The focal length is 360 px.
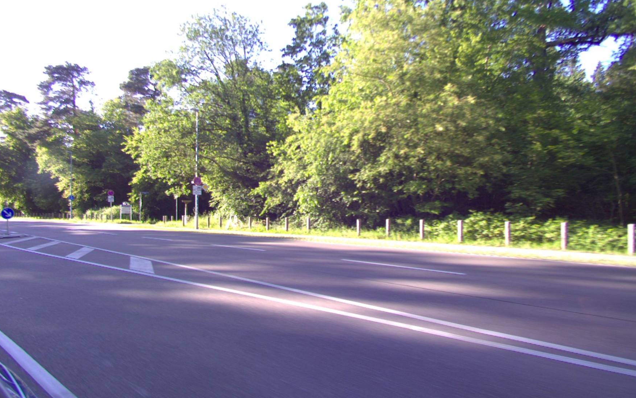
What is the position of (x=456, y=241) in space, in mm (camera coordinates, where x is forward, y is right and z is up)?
(14688, 5549, -1653)

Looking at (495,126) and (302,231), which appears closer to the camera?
(495,126)

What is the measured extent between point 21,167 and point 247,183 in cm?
5410

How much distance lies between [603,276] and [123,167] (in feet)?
166

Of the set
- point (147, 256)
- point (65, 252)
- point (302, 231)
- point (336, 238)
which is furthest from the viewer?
point (302, 231)

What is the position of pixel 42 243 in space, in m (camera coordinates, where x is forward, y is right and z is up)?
(16.77, -13.26, -2.08)

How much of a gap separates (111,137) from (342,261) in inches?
2063

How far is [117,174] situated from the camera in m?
45.6

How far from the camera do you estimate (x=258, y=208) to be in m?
29.0

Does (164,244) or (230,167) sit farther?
(230,167)

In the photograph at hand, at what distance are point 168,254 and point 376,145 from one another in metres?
10.9

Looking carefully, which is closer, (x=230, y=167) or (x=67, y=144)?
(x=230, y=167)

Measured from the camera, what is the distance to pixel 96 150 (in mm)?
46177

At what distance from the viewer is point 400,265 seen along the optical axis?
338 inches

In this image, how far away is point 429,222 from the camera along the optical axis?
17.1m

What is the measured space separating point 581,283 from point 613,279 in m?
0.82

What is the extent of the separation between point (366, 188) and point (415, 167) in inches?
131

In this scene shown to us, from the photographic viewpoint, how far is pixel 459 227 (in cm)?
1536

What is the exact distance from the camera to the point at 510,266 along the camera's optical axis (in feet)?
27.5

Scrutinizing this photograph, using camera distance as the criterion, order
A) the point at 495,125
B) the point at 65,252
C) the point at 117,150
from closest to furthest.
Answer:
the point at 65,252, the point at 495,125, the point at 117,150

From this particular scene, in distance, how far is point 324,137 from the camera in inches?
740

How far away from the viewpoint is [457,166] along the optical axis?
54.5 feet

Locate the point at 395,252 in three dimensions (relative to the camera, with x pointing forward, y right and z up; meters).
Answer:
(10.98, 2.35, -1.58)
